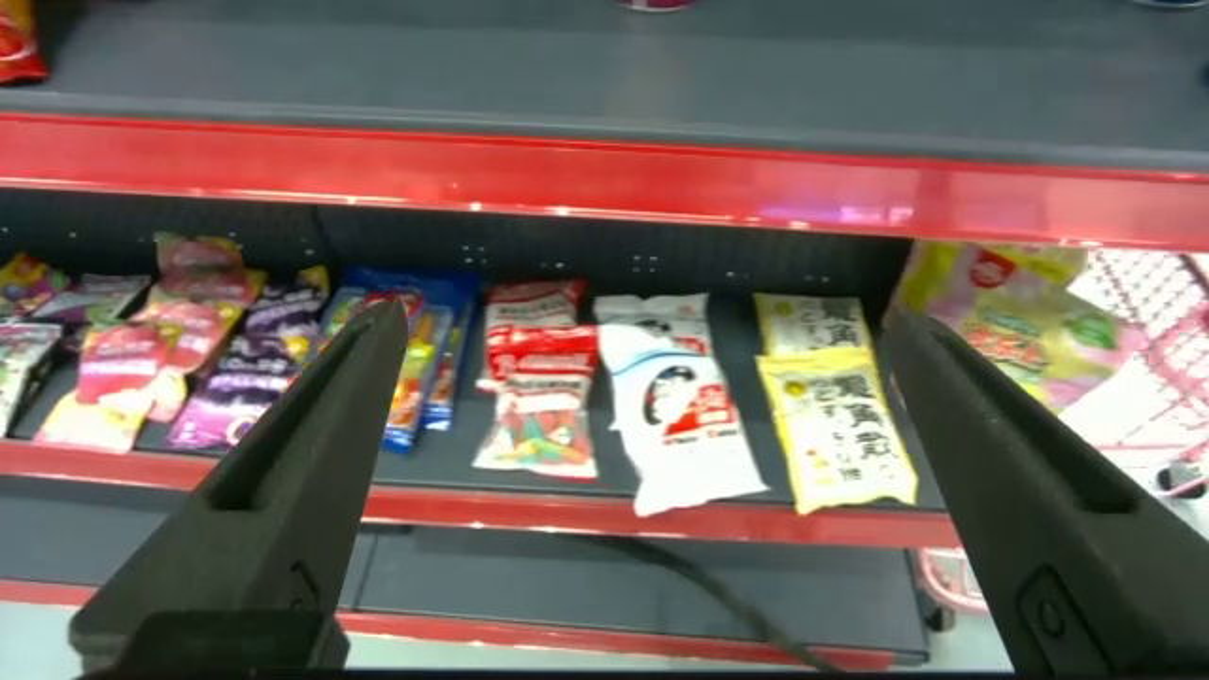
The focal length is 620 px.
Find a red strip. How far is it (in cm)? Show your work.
Location: (669, 182)
Endpoints: (602, 216), (606, 143)
Apparent size = √((606 - 602)² + (216 - 143)²) = 73 px
Actual size ≈ 3.4 cm
Depth = focal length · actual size / apparent size = 620 · 3.4 / 73 = 28.9 cm
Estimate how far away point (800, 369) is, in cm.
62.3
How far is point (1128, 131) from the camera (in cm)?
28.1
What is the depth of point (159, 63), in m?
0.33
